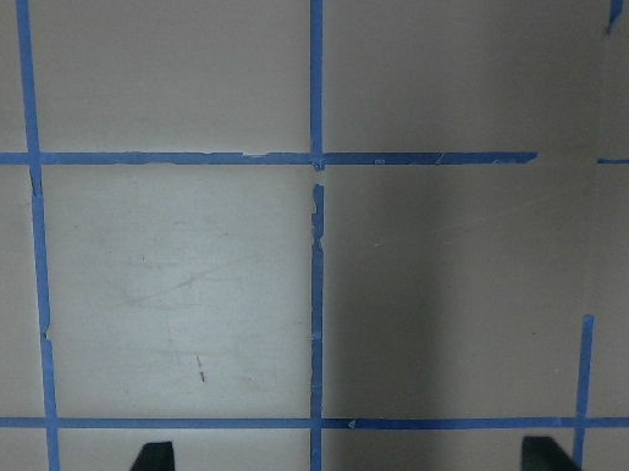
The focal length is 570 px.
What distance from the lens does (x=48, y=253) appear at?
1.589 feet

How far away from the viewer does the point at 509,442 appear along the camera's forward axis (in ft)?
1.705

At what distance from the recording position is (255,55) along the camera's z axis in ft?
1.523

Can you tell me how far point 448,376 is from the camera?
50.9cm

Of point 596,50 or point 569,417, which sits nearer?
point 596,50

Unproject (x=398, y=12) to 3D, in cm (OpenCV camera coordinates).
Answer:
(6.7, -17.9, 46.2)

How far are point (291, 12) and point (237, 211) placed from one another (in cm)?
16.6

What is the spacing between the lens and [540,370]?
0.510m

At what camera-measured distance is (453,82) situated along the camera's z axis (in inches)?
18.56

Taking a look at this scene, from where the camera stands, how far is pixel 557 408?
51.6cm

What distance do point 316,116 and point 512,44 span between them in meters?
0.168

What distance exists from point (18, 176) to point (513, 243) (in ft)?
1.382

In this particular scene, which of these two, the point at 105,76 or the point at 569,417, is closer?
the point at 105,76

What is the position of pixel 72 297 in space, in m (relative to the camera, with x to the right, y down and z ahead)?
(-0.209, 0.053, 0.490)

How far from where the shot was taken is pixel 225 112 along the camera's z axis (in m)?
0.471

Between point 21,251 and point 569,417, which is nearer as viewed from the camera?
point 21,251

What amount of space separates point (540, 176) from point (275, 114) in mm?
228

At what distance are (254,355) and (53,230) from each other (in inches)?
7.99

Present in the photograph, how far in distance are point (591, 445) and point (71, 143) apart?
531 millimetres

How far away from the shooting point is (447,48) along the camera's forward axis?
1.532 feet

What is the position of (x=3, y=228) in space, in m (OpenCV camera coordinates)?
(-0.264, -0.006, 0.480)
